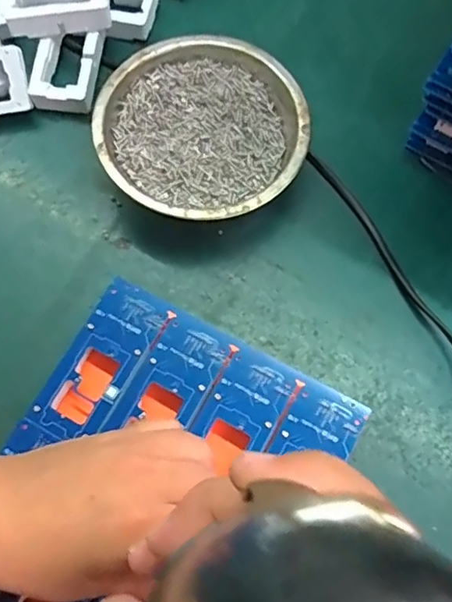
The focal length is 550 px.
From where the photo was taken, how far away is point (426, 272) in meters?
0.355

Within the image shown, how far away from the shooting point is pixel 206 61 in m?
0.366

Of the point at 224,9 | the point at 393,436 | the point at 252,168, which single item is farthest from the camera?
the point at 224,9

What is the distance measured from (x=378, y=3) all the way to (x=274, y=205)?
0.196m

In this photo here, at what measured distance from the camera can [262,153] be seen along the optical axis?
1.161ft

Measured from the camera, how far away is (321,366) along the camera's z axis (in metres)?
0.329

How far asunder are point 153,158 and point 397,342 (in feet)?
0.612

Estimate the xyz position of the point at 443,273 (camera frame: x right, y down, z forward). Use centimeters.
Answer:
(13.6, -1.7, 35.4)

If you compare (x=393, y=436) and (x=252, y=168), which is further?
(x=252, y=168)

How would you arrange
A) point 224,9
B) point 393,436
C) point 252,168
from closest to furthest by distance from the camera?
1. point 393,436
2. point 252,168
3. point 224,9

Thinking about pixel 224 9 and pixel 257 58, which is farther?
pixel 224 9

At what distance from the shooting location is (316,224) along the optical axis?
366 millimetres

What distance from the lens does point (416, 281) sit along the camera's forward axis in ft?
1.159

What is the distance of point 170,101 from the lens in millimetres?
361

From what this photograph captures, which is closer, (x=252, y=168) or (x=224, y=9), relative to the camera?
(x=252, y=168)

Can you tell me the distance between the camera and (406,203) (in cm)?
37.4

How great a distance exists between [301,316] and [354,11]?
0.825ft

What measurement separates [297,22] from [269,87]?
0.313 ft

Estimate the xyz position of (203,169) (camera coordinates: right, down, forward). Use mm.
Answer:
(-15, -81, 349)

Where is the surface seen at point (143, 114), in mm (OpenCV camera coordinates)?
(-53, -117, 354)

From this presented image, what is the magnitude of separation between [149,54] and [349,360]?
22.7 centimetres

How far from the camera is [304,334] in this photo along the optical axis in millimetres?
336

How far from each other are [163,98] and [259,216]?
9.6cm
